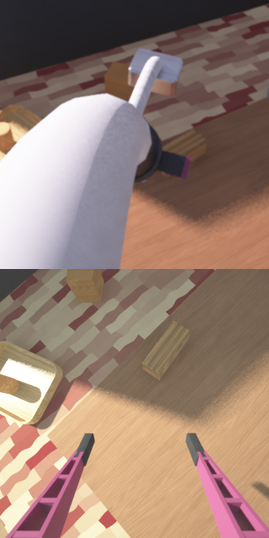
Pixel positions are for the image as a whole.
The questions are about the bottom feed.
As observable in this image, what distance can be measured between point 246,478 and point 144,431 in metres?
0.158

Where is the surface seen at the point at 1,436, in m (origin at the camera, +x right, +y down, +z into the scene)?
(-0.228, 0.057, 0.266)

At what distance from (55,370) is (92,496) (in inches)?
8.27

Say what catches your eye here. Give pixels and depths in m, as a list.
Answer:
- tray (27, 379): 0.272 m
- block (166, 350): 0.217 m
- cylinder (0, 383): 0.239 m

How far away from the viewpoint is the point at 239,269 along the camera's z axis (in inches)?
9.89

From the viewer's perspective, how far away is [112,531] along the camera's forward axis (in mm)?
220

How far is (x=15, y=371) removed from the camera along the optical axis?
277mm

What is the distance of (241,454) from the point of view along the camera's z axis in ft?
0.690

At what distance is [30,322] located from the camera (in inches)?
11.52

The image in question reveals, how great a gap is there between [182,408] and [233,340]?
13.9 cm

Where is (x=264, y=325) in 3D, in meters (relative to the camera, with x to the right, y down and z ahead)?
(0.211, -0.126, 0.232)

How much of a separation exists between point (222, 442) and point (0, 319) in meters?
0.459

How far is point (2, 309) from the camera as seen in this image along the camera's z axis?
30.5 centimetres

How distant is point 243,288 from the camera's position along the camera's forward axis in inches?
9.67

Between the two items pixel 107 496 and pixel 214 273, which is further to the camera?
pixel 214 273

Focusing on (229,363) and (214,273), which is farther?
(214,273)

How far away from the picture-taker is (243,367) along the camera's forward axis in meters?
0.227
